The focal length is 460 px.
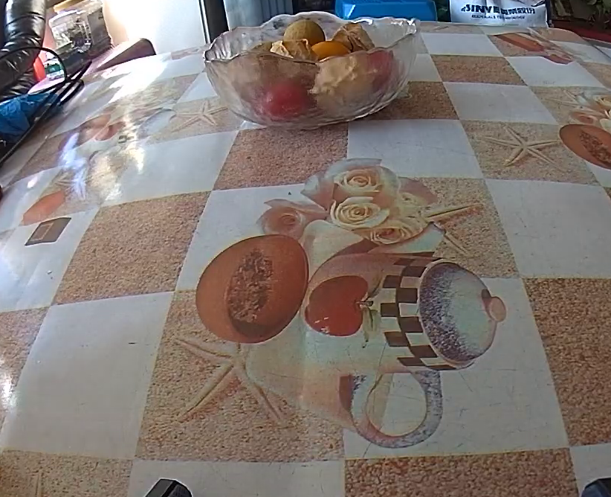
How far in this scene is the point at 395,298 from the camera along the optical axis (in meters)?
0.149

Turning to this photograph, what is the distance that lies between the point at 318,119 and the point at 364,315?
13.0cm

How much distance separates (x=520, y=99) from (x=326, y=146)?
13.9cm

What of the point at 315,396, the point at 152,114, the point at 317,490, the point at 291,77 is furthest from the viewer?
the point at 152,114

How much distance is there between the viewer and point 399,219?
7.13 inches

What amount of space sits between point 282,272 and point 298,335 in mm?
30

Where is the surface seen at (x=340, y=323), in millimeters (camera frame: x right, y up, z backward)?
(11, -24, -145)

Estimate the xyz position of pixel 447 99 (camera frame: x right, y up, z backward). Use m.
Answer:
(0.085, 0.098, -0.272)

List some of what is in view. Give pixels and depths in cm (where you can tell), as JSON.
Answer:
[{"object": "glass bowl", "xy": [311, 67]}, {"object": "table", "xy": [396, 264], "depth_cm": 16.1}]

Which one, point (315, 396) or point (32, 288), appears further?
point (32, 288)

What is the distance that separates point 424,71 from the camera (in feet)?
1.024

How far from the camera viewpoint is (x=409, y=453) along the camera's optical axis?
0.108m

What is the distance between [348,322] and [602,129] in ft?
0.696

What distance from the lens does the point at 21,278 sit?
195 mm

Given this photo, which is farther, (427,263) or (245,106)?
(245,106)

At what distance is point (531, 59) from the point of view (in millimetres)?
328

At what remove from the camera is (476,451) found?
10.5 cm

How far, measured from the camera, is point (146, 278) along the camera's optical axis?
176mm
